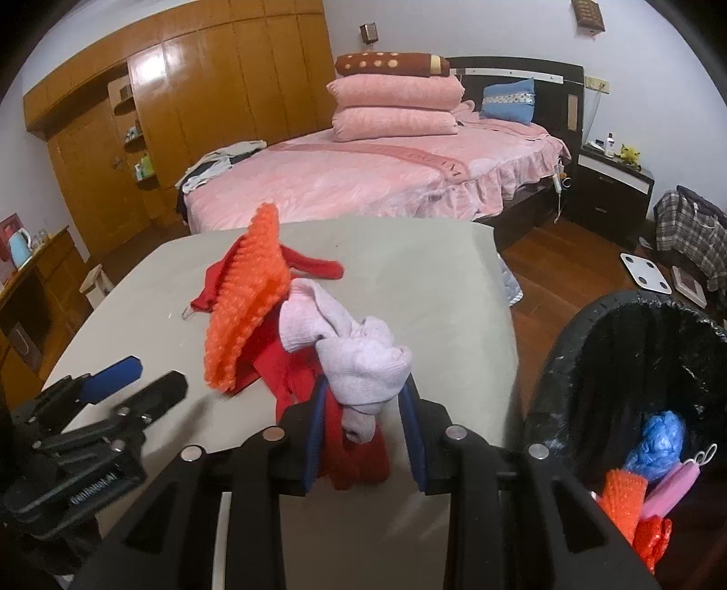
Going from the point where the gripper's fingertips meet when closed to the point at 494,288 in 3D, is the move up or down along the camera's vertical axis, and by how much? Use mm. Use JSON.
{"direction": "up", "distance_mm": 56}

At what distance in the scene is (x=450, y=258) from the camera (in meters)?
0.27

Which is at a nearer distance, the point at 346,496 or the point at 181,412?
the point at 346,496

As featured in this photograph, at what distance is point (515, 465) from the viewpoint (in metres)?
0.06

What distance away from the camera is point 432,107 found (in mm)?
1010

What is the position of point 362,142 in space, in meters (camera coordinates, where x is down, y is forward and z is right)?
(-0.762, 1.103, -0.006)

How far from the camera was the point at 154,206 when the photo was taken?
228.9 centimetres

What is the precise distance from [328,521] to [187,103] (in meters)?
3.26

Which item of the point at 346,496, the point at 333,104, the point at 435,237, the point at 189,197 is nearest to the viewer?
the point at 346,496

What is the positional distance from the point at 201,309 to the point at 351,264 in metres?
0.16

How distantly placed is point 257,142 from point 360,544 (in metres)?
2.06

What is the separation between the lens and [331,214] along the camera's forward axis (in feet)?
1.83

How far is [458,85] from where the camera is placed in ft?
2.95

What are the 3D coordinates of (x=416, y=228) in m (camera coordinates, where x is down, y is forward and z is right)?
(-0.098, 0.320, 0.063)

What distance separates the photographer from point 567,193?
1197mm

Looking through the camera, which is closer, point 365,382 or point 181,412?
point 365,382

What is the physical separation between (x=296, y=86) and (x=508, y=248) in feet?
9.83

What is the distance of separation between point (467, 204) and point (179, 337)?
2.721ft

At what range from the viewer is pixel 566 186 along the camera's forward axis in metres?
1.15

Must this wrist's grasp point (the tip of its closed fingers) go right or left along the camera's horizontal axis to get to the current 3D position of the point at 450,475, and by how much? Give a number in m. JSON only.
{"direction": "right", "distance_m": 0.022}

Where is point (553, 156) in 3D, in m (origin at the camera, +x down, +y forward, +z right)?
(-0.829, 1.075, 1.024)

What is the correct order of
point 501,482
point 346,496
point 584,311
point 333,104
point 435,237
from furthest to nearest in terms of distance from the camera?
point 333,104, point 435,237, point 584,311, point 346,496, point 501,482

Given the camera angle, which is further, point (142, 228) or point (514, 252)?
point (142, 228)

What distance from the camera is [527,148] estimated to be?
3.165ft

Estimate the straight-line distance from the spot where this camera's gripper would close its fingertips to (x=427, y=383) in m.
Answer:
0.06

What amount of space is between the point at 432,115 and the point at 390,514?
1.39m

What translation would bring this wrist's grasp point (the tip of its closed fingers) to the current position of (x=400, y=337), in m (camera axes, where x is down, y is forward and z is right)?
(-0.017, 0.071, 0.025)
